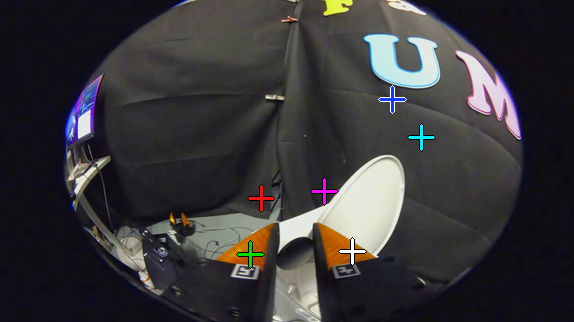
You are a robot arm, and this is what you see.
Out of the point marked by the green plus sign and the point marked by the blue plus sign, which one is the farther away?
The point marked by the blue plus sign

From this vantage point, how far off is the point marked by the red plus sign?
116.7 cm

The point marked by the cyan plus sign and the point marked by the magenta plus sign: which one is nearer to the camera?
The point marked by the cyan plus sign

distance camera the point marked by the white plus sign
8.6 cm

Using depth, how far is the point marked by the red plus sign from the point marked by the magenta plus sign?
50.6 cm

